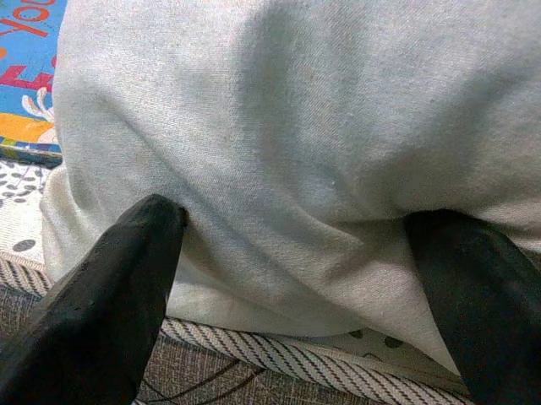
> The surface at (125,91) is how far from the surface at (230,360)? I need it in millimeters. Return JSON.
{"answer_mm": 106}
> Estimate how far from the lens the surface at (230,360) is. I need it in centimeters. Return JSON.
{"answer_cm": 13.6}
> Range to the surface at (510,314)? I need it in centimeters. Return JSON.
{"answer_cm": 6.2}
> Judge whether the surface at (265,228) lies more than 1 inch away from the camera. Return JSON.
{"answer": true}
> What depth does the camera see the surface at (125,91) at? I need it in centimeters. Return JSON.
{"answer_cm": 8.1}
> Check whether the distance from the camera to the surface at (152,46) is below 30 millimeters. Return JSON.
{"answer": false}
